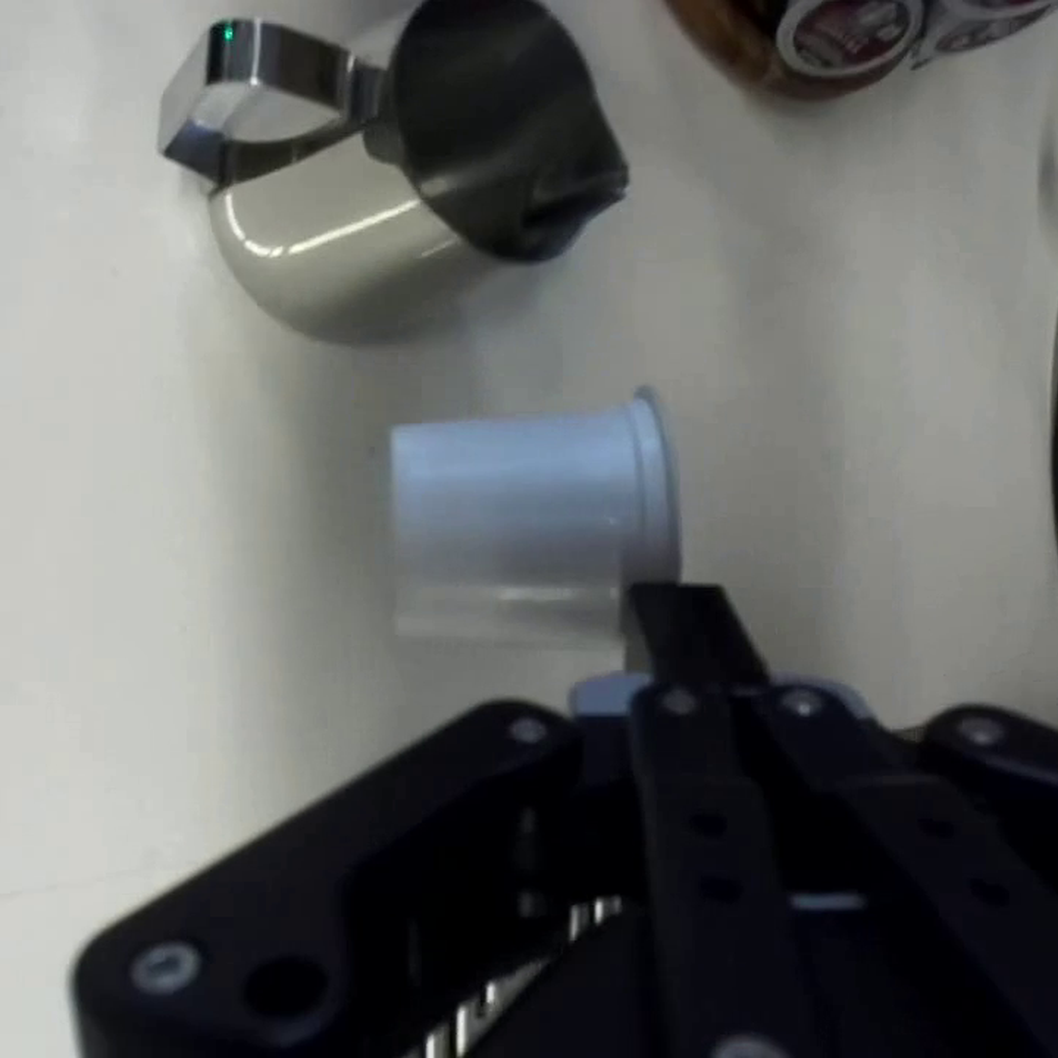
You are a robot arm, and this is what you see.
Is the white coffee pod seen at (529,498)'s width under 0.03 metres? No.
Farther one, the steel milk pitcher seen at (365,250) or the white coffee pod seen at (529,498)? The steel milk pitcher.
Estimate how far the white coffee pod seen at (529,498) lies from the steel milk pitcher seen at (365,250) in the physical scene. 11 centimetres.
